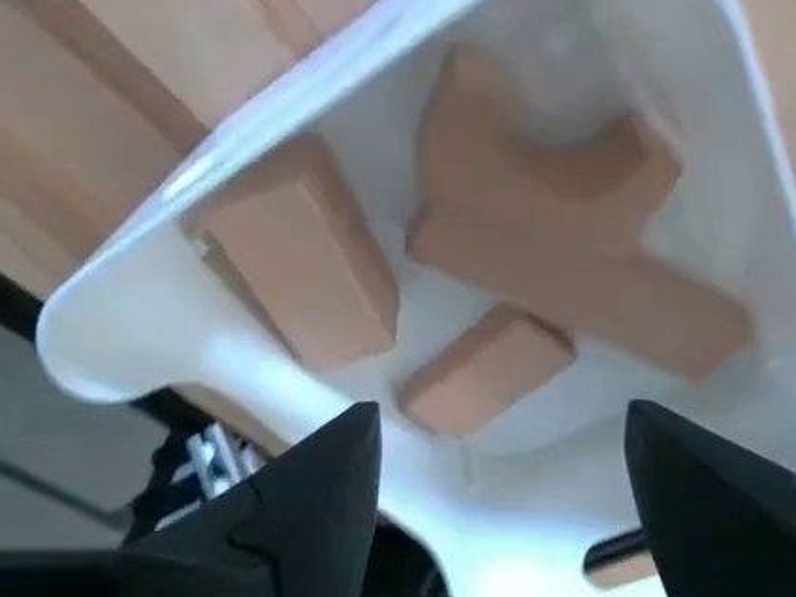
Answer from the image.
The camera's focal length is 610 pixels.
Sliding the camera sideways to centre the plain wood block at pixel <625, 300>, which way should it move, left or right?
right
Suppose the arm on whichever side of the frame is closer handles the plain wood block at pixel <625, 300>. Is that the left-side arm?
no
